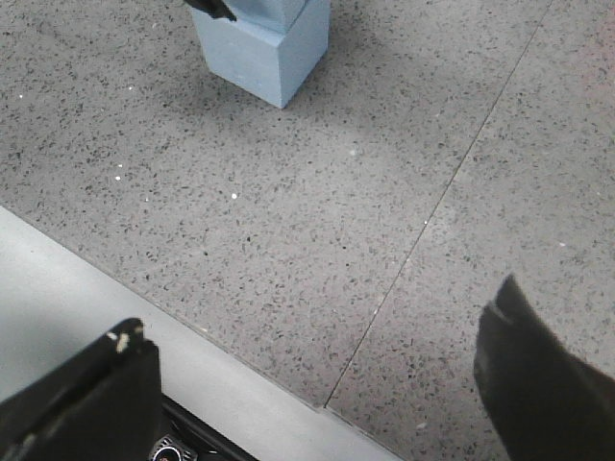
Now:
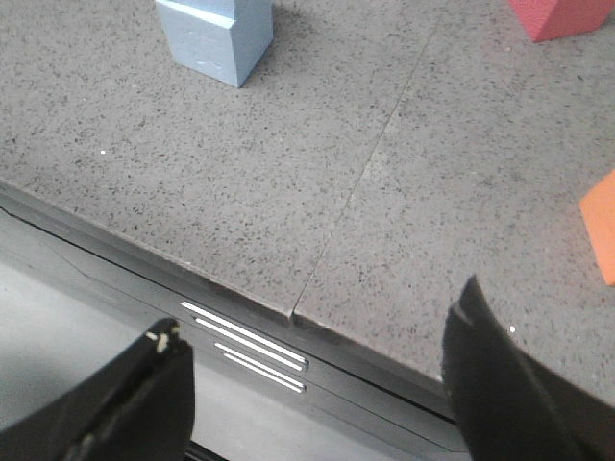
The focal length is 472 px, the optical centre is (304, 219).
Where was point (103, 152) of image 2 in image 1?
[118, 178]
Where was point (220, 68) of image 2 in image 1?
[262, 86]
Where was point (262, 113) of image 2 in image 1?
[307, 144]
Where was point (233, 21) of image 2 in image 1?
[282, 37]
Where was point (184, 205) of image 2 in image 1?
[205, 253]
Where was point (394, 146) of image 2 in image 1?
[465, 200]
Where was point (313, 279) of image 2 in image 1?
[352, 367]
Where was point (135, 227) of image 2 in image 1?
[146, 277]
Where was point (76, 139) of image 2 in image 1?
[88, 159]
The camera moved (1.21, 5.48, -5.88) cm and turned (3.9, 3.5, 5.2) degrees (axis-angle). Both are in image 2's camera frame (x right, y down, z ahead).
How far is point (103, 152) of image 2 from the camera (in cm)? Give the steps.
Match in image 1: (118, 178)
Lens distortion: small
Without the rotation = (118, 178) rotated by (-3.9, -3.5, -5.2) degrees = (83, 228)
Disparity in y = 228 - 152 = 76 px
Pixels from centre = 228 - 219 = 9 px
Depth = (focal length × move down - pixels from centre × move ahead) / disparity = (472 × 5.48 - 9 × (-5.88)) / 76 = (2586.56 - (-52.92)) / 76 = 2639.48 / 76 = 34.7 cm
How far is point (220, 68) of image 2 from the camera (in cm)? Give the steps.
Match in image 1: (262, 86)
Lens distortion: small
Without the rotation = (262, 86) rotated by (-3.9, -3.5, -5.2) degrees = (223, 125)
Disparity in y = 125 - 68 = 57 px
Pixels from centre = 125 - 219 = -94 px
Depth = (focal length × move down - pixels from centre × move ahead) / disparity = (472 × 5.48 - (-94) × (-5.88)) / 57 = (2586.56 - 552.72) / 57 = 2033.84 / 57 = 35.7 cm
